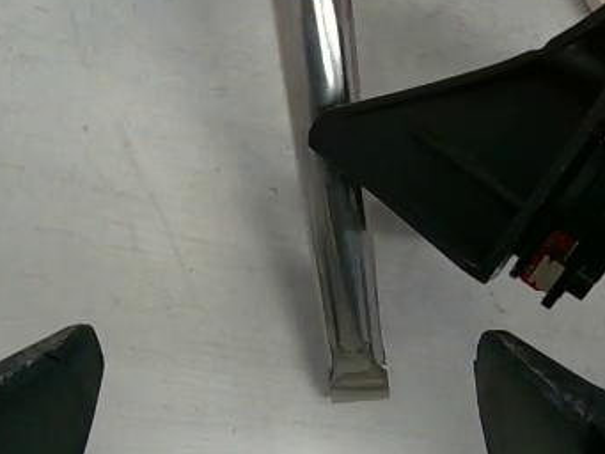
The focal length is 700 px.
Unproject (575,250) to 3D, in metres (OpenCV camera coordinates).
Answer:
(0.077, 0.007, 0.194)

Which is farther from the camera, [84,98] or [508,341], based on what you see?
[84,98]

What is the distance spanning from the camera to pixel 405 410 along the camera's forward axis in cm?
30.5

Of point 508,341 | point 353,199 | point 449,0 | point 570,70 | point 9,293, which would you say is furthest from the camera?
point 449,0

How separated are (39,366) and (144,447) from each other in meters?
0.167

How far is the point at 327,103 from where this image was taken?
0.730 ft

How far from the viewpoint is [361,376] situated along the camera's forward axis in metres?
0.262

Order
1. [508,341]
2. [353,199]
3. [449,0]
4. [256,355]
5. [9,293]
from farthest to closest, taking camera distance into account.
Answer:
[449,0], [256,355], [9,293], [353,199], [508,341]

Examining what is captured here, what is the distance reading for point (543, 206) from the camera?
0.604 feet

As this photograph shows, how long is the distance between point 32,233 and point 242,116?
3.84 inches

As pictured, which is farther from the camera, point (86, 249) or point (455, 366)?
point (455, 366)

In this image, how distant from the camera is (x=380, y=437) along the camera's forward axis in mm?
300

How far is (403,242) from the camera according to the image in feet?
1.032

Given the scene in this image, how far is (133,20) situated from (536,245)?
7.40 inches

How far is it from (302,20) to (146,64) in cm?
10.1

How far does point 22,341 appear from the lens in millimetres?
264

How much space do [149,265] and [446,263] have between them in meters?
0.133

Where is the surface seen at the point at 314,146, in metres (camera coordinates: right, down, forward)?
(0.004, -0.026, 0.225)

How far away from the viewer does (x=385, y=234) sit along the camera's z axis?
0.312 m

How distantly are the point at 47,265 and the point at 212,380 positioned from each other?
7.9cm

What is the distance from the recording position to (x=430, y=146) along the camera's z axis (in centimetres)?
20.6

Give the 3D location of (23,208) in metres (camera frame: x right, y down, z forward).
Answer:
(-0.107, -0.007, 0.270)

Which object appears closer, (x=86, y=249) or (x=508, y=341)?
(x=508, y=341)
